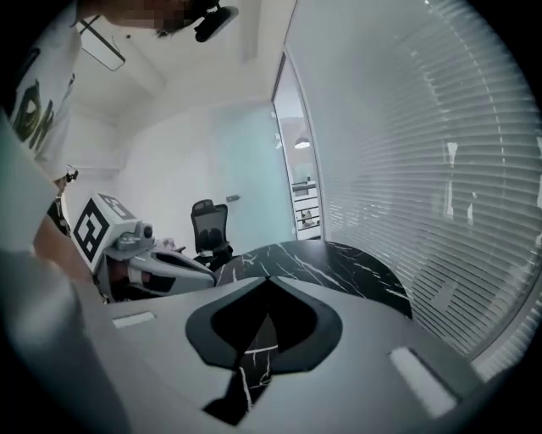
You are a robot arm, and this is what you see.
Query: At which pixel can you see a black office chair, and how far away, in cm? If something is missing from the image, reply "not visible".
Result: [207, 225], 142 centimeters
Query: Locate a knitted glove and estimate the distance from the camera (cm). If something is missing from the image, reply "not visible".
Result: not visible
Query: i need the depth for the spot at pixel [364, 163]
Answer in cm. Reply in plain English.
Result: About 47 centimeters.
